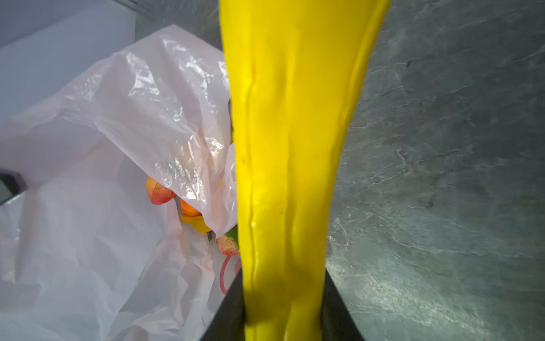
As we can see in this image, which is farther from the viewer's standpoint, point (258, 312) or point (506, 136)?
point (506, 136)

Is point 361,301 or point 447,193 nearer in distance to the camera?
point 447,193

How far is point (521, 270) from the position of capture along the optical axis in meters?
0.14

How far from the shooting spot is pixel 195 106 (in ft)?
0.57

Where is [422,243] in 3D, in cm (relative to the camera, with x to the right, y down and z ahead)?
(12.6, 5.6, 17.8)

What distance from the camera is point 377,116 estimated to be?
19.9 centimetres

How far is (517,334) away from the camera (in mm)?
145

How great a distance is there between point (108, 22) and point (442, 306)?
0.95 m

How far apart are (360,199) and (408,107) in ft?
0.29

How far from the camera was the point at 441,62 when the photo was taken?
166mm

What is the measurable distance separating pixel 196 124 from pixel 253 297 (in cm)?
14.6

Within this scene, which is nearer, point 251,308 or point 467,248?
point 251,308

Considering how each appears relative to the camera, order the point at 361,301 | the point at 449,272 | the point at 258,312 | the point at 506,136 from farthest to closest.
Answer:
the point at 361,301 > the point at 449,272 > the point at 506,136 > the point at 258,312

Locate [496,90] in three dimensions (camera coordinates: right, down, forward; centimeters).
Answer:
(16.3, -5.4, 14.6)

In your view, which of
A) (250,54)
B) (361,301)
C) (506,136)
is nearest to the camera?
(250,54)

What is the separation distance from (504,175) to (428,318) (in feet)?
0.39

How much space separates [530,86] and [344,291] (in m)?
0.21

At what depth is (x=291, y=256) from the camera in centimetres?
6.4

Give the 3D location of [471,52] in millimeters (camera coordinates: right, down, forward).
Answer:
(154, -85, 154)

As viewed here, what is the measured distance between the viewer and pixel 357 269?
0.699 feet

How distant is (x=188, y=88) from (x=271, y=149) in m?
0.14

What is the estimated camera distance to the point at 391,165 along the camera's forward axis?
0.630 feet

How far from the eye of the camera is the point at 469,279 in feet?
0.52
